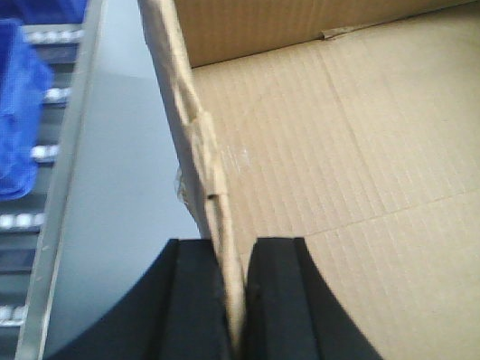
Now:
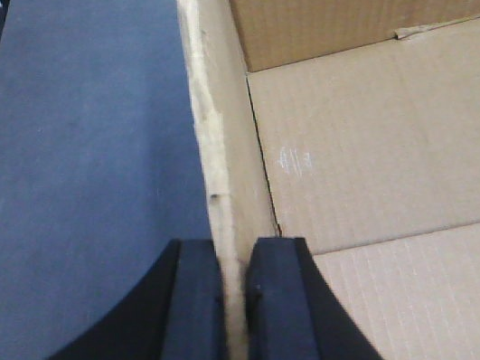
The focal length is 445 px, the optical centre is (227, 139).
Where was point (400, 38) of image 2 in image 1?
[326, 38]
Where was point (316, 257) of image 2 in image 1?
hidden
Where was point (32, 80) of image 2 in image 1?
out of view
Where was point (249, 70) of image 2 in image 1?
hidden
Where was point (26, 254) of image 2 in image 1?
out of view
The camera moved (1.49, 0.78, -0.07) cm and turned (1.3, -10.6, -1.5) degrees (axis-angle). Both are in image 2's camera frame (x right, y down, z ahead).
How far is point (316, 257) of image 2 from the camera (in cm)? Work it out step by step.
Same point in image 1: hidden, so can't triangulate
Estimated depth ≈ 28.0 cm
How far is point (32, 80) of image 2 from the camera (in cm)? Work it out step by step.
Same point in image 1: out of view, so can't triangulate
Estimated depth ≈ 64.5 cm
